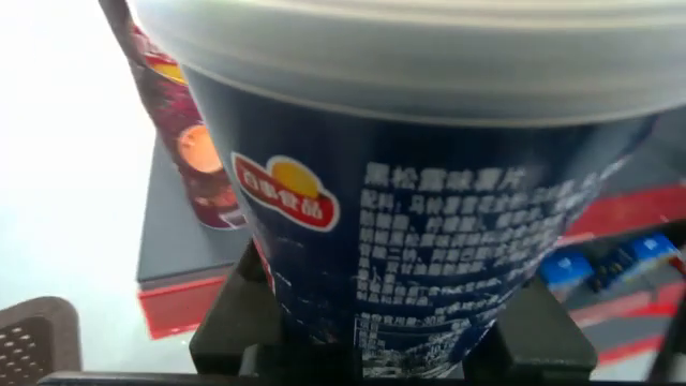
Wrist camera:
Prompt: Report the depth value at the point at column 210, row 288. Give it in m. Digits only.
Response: 0.26

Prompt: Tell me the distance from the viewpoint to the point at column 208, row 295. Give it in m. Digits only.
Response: 0.26

